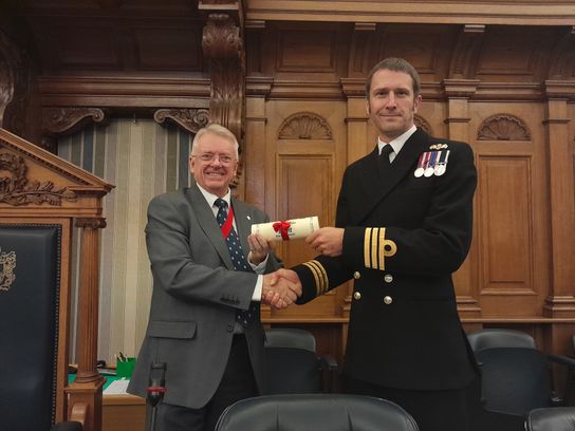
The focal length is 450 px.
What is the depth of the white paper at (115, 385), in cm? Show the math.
Edge pixels: (103, 389), (127, 388)
Real size ~ 13.5 cm
Size in the image = sqrt((127 - 103)**2 + (389 - 388)**2) = 24 px
Distance = focal length * real size / size in the image = 450 * 13.5 / 24 = 253.1 cm
